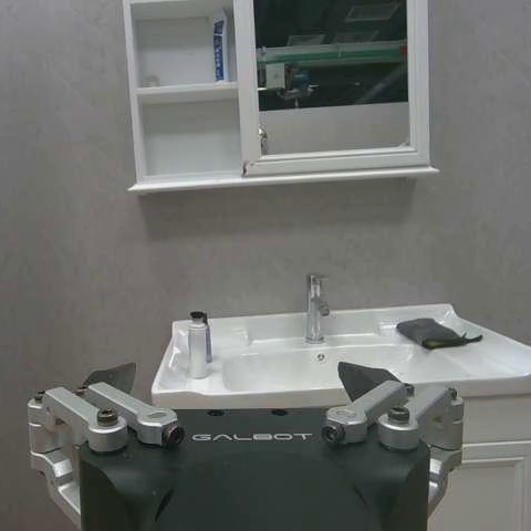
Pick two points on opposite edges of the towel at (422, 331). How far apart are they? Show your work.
Actual span ~ 16.2 cm
Edge pixels: (398, 323), (462, 344)
Span in the image = sqrt((462 - 398)**2 + (344 - 323)**2) = 67 px
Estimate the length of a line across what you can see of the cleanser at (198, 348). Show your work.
Actual span ~ 14.7 cm
Edge pixels: (198, 312), (198, 378)
Span in the image = 378 - 312 = 66 px
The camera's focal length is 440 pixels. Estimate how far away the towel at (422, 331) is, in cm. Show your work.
Distance = focal length * actual span / span in the image = 440 * 16.2 / 67 = 106.4 cm
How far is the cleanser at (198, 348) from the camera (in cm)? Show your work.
Distance = focal length * actual span / span in the image = 440 * 14.7 / 66 = 98.0 cm
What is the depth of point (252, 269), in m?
1.215
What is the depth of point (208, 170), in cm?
117.4
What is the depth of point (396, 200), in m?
1.190
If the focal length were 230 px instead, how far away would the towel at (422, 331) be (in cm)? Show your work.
Distance = focal length * actual span / span in the image = 230 * 16.2 / 67 = 55.6 cm
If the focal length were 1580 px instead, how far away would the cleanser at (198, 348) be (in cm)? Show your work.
Distance = focal length * actual span / span in the image = 1580 * 14.7 / 66 = 351.9 cm
